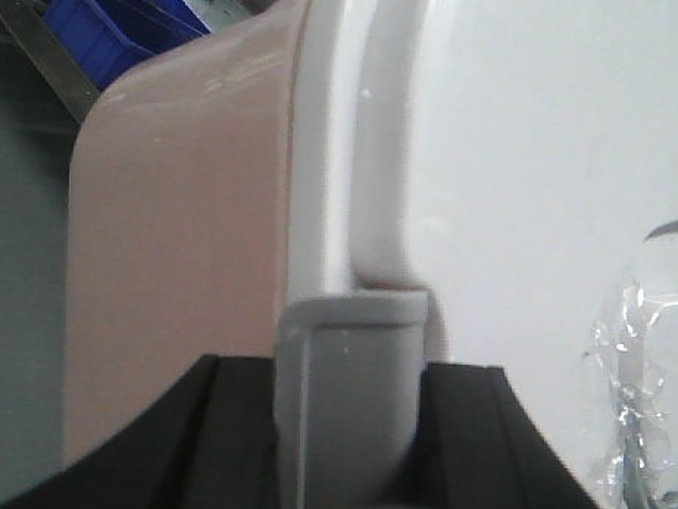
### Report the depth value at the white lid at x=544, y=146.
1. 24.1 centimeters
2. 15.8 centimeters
2

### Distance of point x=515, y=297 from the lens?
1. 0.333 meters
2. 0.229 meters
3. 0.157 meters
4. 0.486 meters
3

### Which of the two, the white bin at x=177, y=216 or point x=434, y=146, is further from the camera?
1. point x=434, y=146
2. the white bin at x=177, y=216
2

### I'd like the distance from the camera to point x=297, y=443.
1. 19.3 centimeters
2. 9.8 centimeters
2

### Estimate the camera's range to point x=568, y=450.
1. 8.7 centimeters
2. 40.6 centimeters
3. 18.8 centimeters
3

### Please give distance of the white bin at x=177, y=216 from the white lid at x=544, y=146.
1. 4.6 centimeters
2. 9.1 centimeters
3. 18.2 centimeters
2

